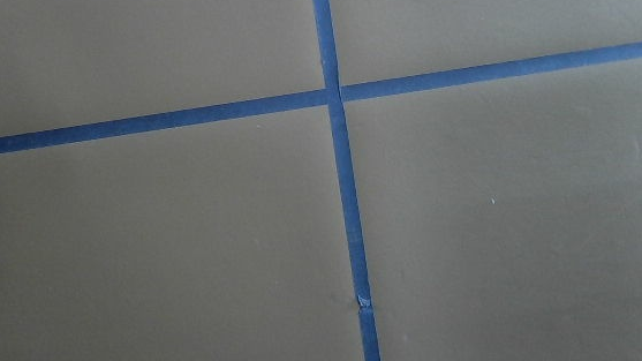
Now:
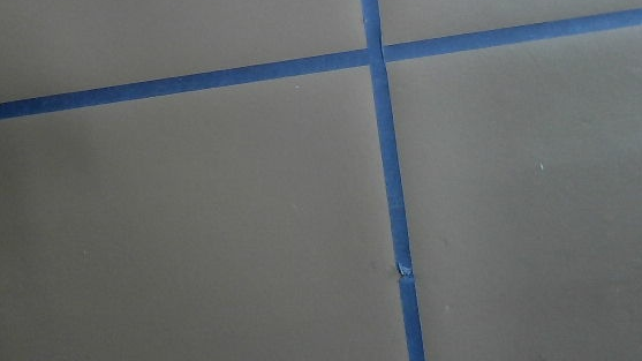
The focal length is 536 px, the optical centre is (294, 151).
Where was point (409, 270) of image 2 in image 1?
[368, 301]
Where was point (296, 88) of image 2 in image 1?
[258, 127]
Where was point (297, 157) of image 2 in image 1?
[259, 193]
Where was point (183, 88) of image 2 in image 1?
[147, 127]
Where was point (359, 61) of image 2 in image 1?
[317, 101]
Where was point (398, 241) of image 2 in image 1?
[357, 274]
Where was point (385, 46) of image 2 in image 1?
[342, 87]
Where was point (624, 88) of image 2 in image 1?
[569, 125]
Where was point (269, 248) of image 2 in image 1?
[232, 282]
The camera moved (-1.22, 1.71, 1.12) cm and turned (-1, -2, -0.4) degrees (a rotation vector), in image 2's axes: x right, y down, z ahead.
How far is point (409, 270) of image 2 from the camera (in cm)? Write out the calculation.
Match in image 1: (368, 301)
Lens distortion: small
With the camera's turn undone = (368, 301) rotated by (1, 2, 0.4) degrees = (386, 292)
Disparity in x = 386 - 409 = -23 px
Pixels from centre = 386 - 294 = 92 px
Depth = (focal length * move right - pixels from centre * move ahead) / disparity = (536 * (-1.22) - 92 * 1.12) / (-23) = (-653.92 - 103.04) / (-23) = -756.96 / (-23) = 32.9 cm
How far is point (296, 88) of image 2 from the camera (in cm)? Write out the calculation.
Match in image 1: (258, 127)
Lens distortion: small
With the camera's turn undone = (258, 127) rotated by (1, 2, 0.4) degrees = (277, 117)
Disparity in y = 117 - 88 = 29 px
Pixels from centre = 117 - 151 = -34 px
Depth = (focal length * move down - pixels from centre * move ahead) / disparity = (536 * 1.71 - (-34) * 1.12) / 29 = (916.56 - (-38.08)) / 29 = 954.64 / 29 = 32.9 cm
